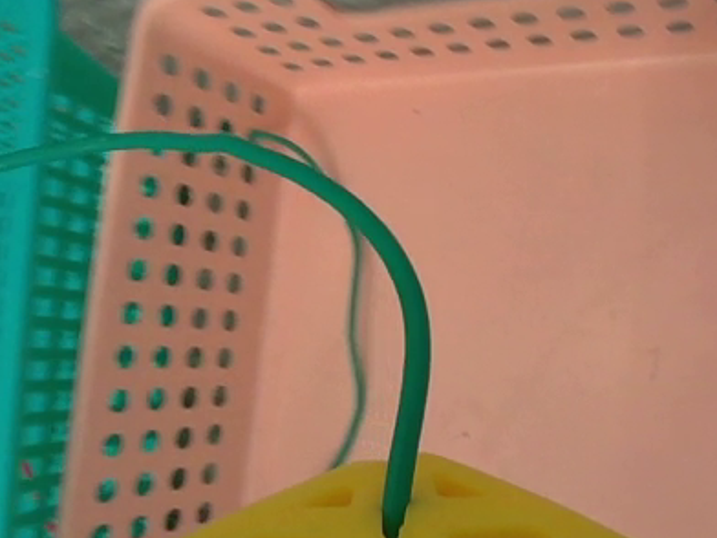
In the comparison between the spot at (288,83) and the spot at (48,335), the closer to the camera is the spot at (48,335).
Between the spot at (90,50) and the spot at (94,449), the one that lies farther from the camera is the spot at (90,50).
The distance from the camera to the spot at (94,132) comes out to 27.1 centimetres.
